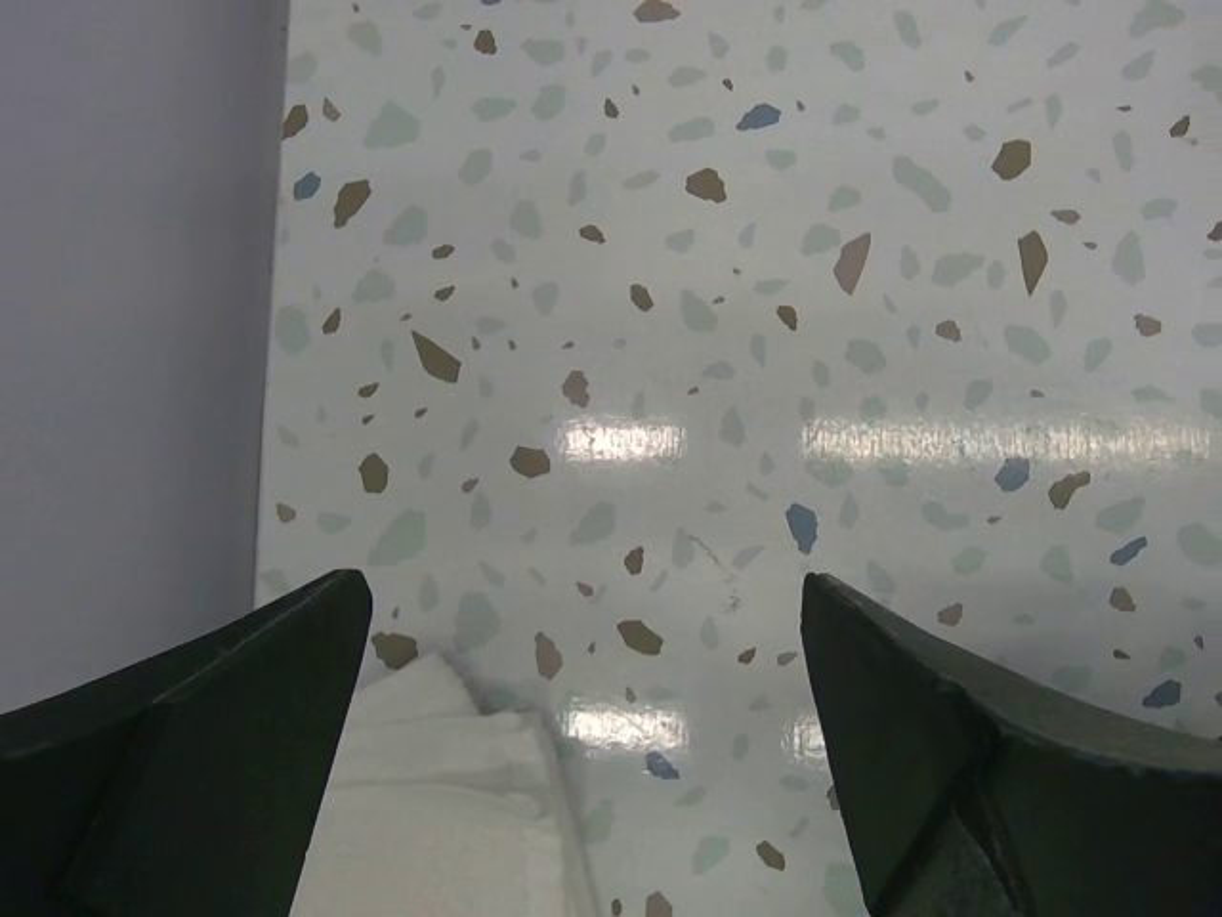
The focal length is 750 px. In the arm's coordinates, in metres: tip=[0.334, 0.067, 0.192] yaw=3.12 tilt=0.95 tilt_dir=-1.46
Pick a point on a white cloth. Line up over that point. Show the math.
White cloth: pixel (449, 784)
Where the gripper would land: (672, 559)
Gap right in the picture: about -0.089 m
Gap up in the picture: about -0.092 m
Picture right, in the arm's axes = (cos(yaw), sin(yaw)) = (cos(3.12), sin(3.12)) = (-1.000, 0.022)
Picture up, in the arm's axes = (-sin(yaw), cos(yaw)) = (-0.022, -1.000)
Move = gap right * picture right + gap up * picture up = -0.089 * (-1.000, 0.022) + (-0.092) * (-0.022, -1.000) = (0.091, 0.090) m
New position = tip + move = (0.334, 0.067) + (0.091, 0.090) = (0.425, 0.157) m
Length of the move = sqrt(0.091^2 + 0.090^2) = 0.128 m
Lined up to begin with (within 0.02 m)? 0.128 >= 0.02, so no
